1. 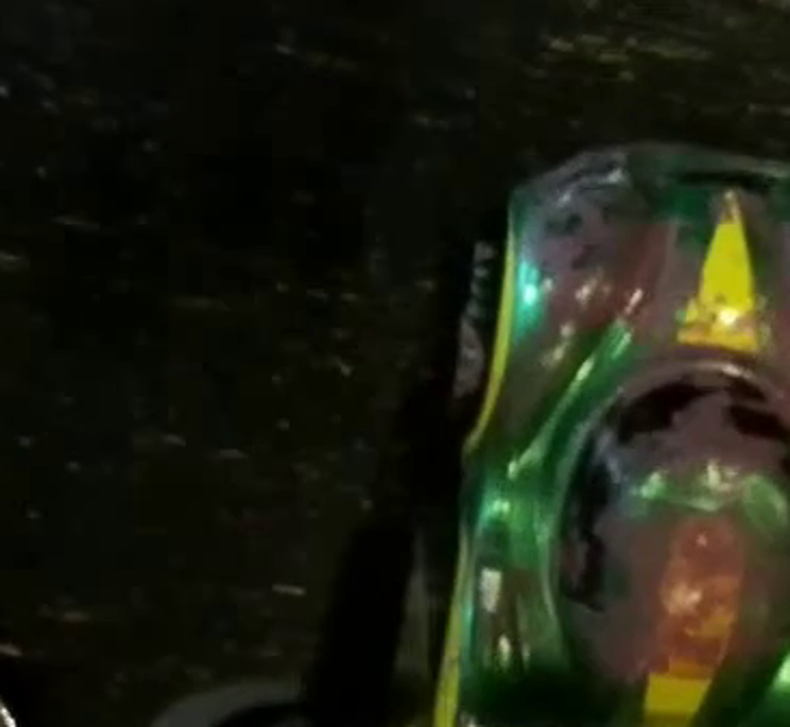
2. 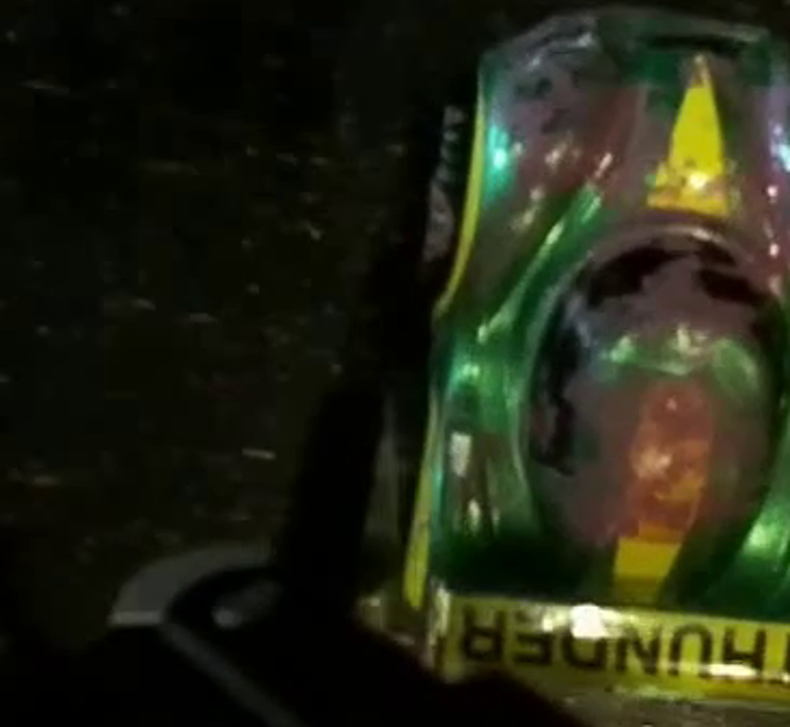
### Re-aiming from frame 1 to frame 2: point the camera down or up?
down

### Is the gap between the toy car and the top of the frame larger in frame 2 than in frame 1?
no

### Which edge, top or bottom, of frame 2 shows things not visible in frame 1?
bottom

